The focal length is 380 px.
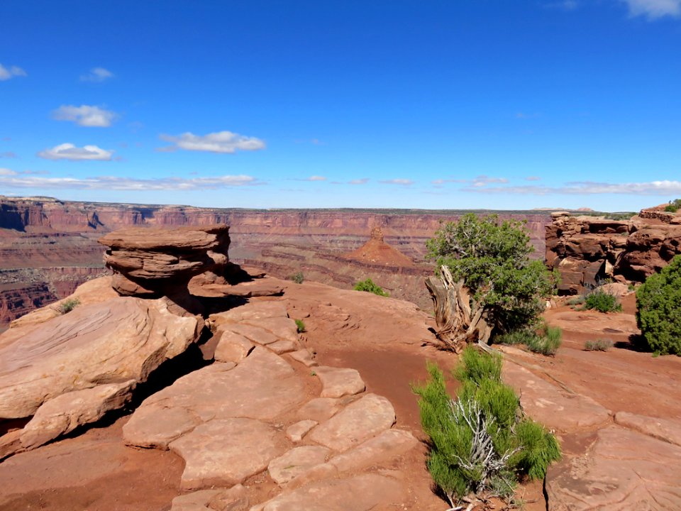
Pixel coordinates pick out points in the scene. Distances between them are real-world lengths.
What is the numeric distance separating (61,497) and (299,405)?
3.78m

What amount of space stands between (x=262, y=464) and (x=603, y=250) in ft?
89.6

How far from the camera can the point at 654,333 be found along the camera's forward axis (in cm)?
1161

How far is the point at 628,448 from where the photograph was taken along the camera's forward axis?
18.1 ft

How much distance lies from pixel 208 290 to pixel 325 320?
6308mm

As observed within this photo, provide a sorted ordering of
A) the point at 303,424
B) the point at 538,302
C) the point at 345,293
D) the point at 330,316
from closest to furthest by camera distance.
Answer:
the point at 303,424, the point at 538,302, the point at 330,316, the point at 345,293

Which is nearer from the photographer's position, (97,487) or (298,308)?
(97,487)

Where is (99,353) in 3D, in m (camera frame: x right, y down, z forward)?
(-4.97, 2.03, 7.93)

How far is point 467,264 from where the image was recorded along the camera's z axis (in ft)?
36.2

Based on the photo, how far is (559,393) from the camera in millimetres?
7555

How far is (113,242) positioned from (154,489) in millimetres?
8312

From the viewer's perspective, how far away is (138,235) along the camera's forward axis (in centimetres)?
1205

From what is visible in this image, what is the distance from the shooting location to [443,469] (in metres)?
4.64

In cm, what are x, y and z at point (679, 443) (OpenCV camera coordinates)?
(509, 282, 576)

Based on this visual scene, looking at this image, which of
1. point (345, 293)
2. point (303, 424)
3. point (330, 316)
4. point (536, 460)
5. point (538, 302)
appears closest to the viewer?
point (536, 460)

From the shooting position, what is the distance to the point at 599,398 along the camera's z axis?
7.56 meters

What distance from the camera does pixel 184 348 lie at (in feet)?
28.8

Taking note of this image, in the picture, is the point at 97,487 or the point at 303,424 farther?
the point at 303,424

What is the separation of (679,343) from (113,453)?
14246 mm

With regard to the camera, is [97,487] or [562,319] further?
[562,319]

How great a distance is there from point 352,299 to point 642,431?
11.6 m

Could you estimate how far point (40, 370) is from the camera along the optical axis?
24.3 ft

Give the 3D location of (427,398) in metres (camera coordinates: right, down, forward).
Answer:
(1.17, 1.92, 5.16)
